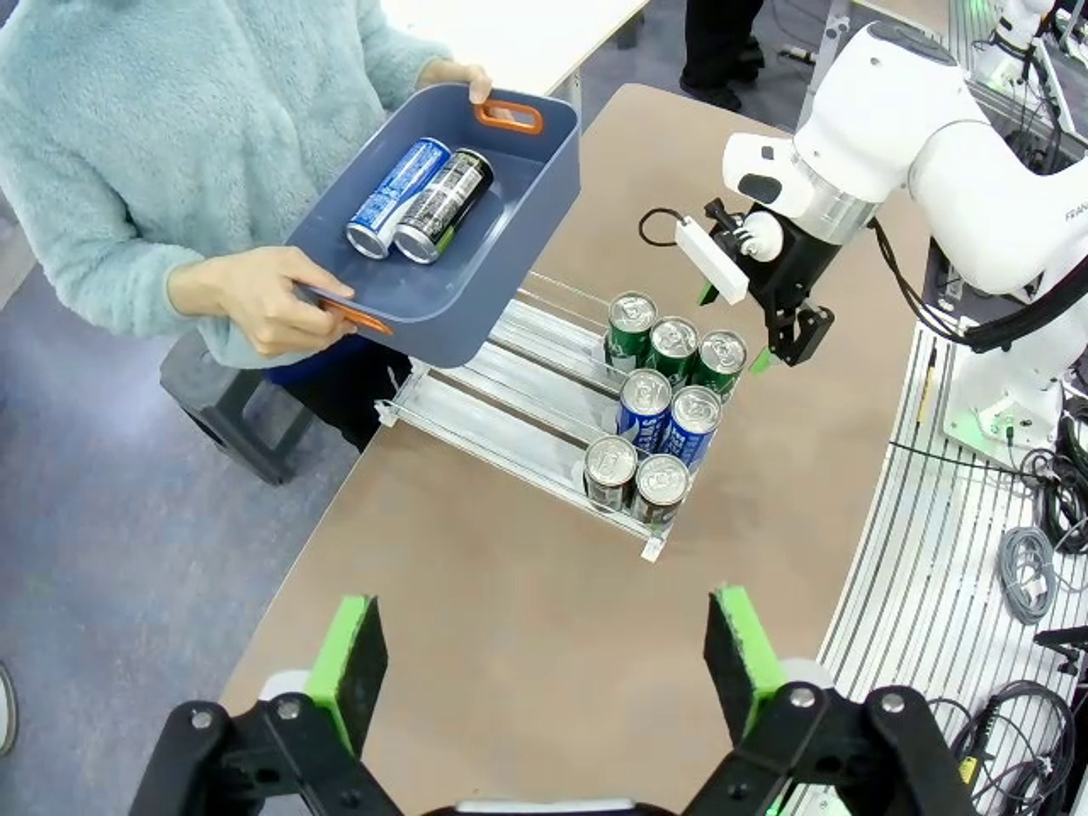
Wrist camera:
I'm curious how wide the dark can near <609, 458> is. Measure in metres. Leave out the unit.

0.047

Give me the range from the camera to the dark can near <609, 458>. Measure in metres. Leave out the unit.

0.590

